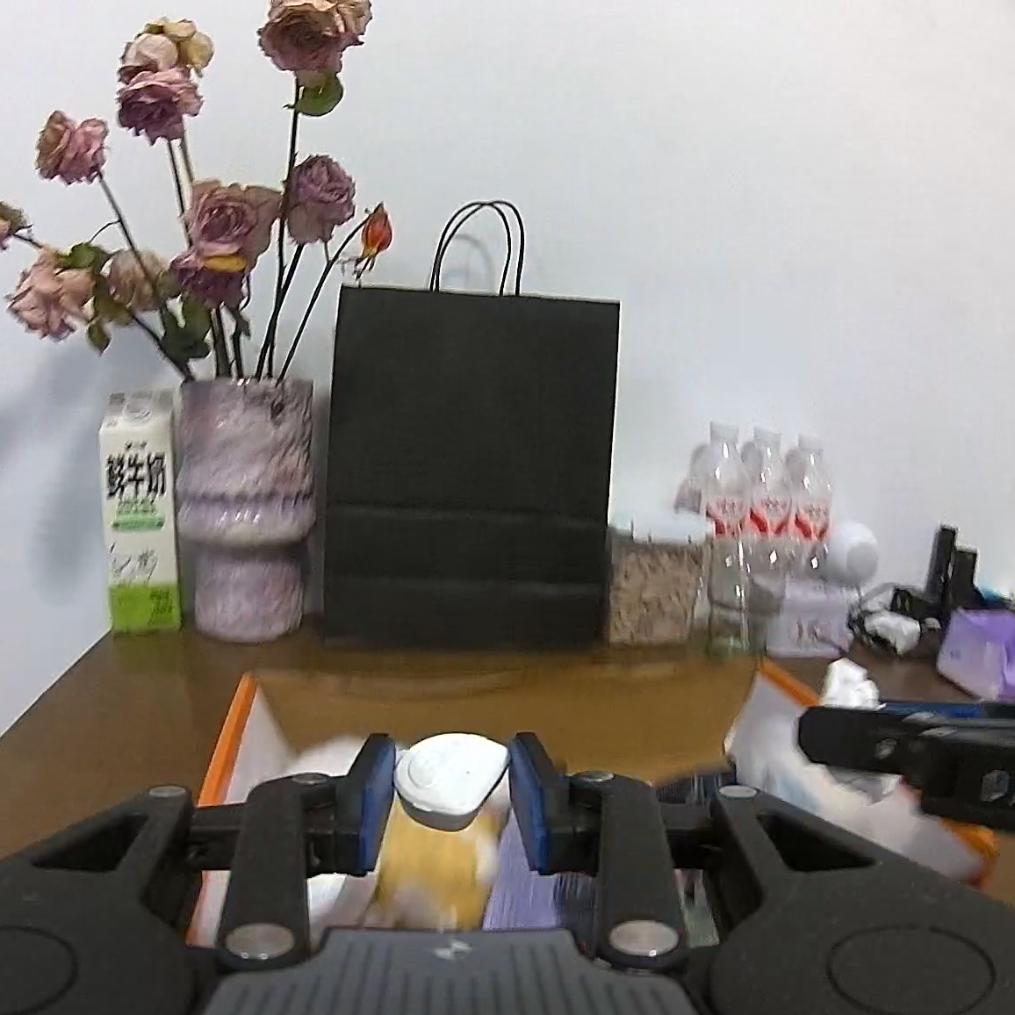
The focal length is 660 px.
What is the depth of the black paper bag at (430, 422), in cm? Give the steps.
True size ≈ 24.6 cm
Edge pixels: (329, 417), (611, 433)
Apparent size = √((611 - 329)² + (433 - 417)²) = 282 px
Depth = focal length × true size / apparent size = 660 × 24.6 / 282 = 57.6 cm
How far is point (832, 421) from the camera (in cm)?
68.4
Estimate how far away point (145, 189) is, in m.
0.556
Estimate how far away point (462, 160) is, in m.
0.578
